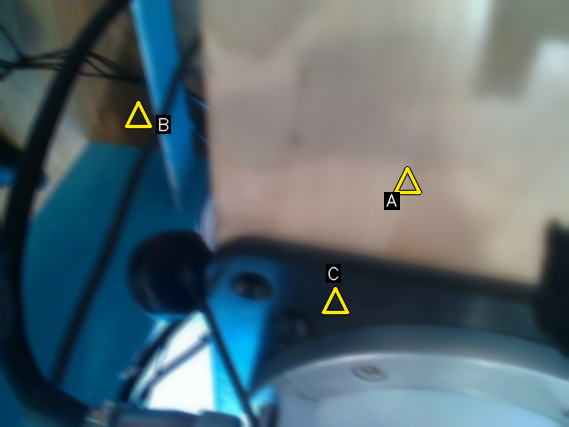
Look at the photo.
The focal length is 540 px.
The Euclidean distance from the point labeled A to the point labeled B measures 113 centimeters.
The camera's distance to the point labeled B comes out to 117 centimeters.
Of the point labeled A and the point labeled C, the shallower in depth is the point labeled A.
